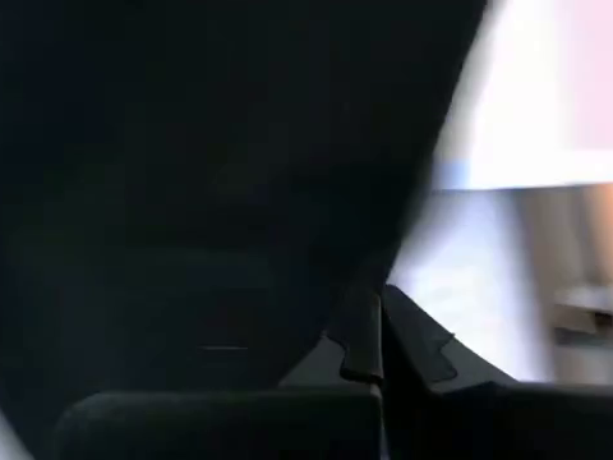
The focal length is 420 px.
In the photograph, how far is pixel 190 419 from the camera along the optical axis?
3.4 centimetres

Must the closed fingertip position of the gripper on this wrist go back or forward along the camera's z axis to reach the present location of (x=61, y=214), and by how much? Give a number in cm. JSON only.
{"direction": "forward", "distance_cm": 17.5}

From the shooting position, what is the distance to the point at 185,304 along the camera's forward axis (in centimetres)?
27.9

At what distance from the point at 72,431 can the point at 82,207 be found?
27.9 cm

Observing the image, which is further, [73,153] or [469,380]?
[73,153]

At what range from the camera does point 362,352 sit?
2.70 inches

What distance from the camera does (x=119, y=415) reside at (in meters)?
0.04

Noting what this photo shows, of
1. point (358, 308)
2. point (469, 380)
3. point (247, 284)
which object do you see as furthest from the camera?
point (247, 284)

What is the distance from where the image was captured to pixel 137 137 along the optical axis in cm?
27.7

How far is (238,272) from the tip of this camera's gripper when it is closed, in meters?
0.18

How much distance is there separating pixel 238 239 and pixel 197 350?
0.08 m

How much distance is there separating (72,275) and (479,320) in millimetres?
372

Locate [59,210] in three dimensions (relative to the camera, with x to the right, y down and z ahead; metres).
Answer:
(-0.164, -0.013, 0.283)

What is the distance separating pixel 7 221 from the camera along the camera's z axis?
0.28m

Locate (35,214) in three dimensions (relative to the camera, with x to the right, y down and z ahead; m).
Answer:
(-0.180, -0.011, 0.284)

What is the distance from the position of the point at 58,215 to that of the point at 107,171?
0.146ft

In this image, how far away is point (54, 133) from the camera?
0.28 metres

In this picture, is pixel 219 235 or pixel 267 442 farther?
pixel 219 235

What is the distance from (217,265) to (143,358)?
8.0cm

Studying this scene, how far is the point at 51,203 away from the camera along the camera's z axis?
0.28 m

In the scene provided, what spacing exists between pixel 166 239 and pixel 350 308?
21.9 cm

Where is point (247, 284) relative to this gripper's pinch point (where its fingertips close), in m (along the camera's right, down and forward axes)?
(-0.056, 0.017, 0.168)

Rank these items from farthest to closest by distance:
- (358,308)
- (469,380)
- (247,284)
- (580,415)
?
1. (247,284)
2. (358,308)
3. (469,380)
4. (580,415)

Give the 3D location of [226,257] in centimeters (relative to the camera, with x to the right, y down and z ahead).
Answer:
(-5.3, 1.8, 27.8)

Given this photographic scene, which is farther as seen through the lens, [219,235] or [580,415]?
[219,235]

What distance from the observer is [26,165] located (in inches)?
11.16
